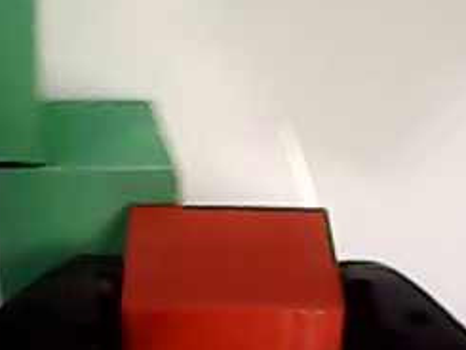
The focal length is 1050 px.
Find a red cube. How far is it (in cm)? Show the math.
Location: (233, 341)
Opposite edges: (122, 342), (342, 346)
Apparent size = √((342 − 122)² + (346 − 342)²) = 220 px
Physical size ≈ 2.3 cm
Distance from the camera = focal length × physical size / apparent size = 1050 × 2.3 / 220 = 11.0 cm
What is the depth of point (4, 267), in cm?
12.4
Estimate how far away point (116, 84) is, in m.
0.138
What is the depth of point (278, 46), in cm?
13.8
